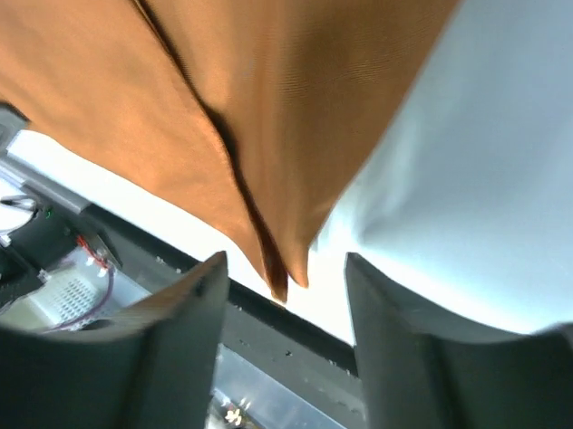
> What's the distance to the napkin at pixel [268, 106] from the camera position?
Roughly 11.7 centimetres from the viewpoint.
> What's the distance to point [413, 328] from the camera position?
Roughly 6.9 centimetres from the viewpoint.
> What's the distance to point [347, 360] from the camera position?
Roughly 24.8 centimetres from the viewpoint.
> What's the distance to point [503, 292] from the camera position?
Roughly 12.6 centimetres from the viewpoint.
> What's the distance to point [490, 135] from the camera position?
Roughly 9.4 centimetres from the viewpoint.
